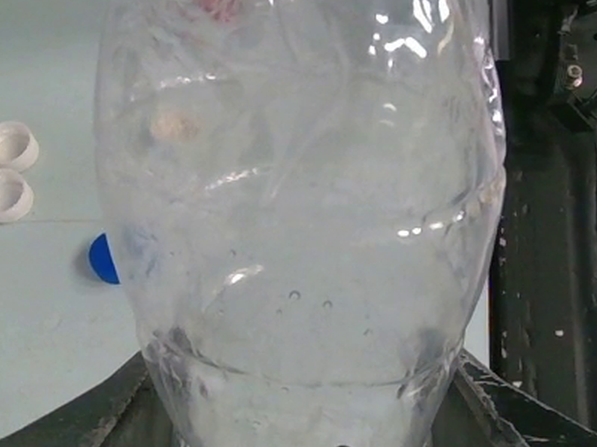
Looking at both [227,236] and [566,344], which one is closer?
[227,236]

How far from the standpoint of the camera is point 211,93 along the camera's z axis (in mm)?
78

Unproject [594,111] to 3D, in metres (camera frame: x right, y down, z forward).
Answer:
(0.186, -0.070, 0.400)

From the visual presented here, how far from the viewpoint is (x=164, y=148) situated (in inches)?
3.10

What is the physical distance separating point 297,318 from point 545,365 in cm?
30.0

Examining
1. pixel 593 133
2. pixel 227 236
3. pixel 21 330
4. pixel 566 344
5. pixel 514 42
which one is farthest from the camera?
pixel 514 42

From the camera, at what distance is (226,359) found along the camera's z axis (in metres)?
0.083

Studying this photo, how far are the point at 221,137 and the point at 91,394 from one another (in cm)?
5.1

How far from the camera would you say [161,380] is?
10.9 centimetres

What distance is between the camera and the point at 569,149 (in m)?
0.394

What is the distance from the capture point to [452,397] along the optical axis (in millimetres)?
109

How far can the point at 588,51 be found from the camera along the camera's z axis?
41.4cm

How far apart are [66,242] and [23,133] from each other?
8.1 cm

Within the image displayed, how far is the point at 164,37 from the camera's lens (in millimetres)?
80

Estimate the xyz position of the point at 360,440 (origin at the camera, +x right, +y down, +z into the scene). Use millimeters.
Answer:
(9, 30, 88)

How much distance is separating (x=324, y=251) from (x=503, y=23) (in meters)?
0.409

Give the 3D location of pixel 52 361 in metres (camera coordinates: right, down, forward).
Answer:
(-0.136, 0.077, 0.357)

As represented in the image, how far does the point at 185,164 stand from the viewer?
0.078m

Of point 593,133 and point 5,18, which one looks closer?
point 593,133

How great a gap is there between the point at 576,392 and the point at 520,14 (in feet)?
0.823

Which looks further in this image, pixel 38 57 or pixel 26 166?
pixel 38 57

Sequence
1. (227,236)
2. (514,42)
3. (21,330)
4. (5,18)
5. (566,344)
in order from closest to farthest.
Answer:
(227,236), (566,344), (21,330), (514,42), (5,18)

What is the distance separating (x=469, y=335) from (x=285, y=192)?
29.8 cm
